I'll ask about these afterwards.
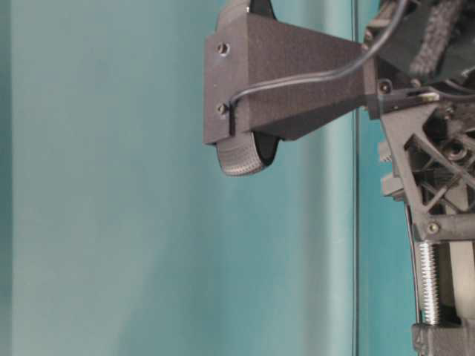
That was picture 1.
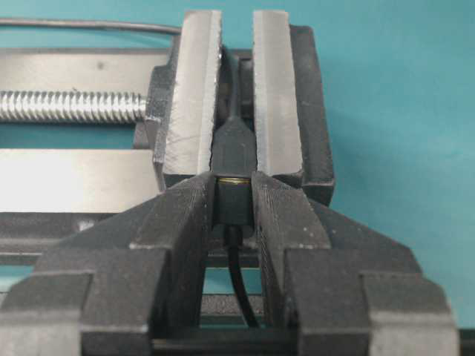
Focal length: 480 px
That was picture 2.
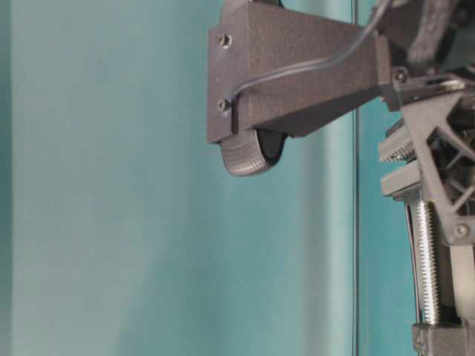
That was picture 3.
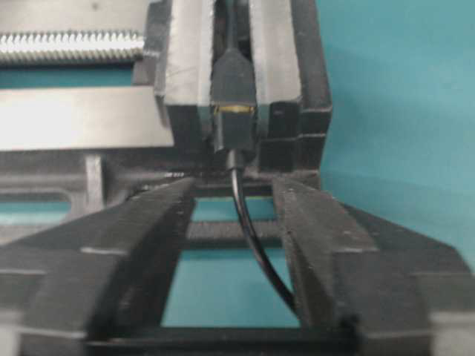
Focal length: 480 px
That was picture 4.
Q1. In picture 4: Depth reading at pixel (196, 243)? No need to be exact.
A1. 208 millimeters

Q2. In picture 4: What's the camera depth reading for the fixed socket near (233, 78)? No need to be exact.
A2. 194 millimeters

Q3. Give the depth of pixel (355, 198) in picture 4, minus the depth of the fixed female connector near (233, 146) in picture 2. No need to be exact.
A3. 35 millimeters

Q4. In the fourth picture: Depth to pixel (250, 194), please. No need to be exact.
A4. 227 millimeters

